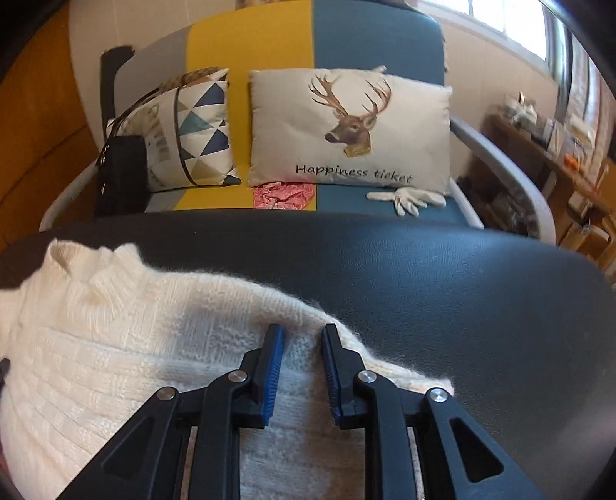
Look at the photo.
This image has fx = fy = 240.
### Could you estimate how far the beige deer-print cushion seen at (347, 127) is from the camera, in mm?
approx. 437 millimetres

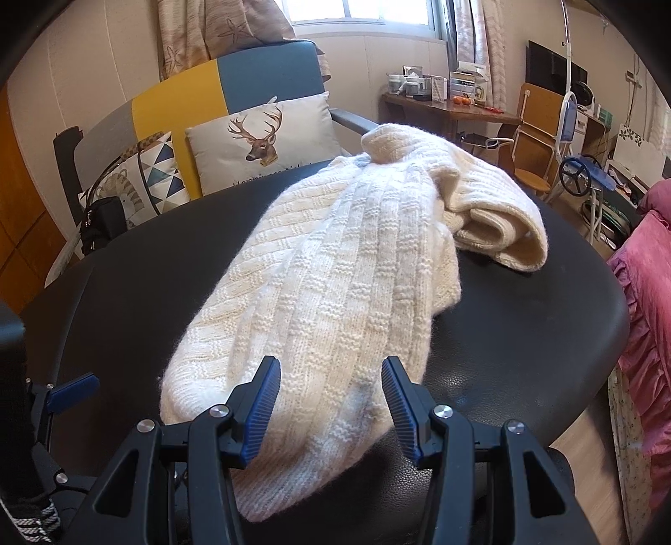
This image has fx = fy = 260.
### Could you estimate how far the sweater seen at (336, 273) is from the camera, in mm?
approx. 186 millimetres

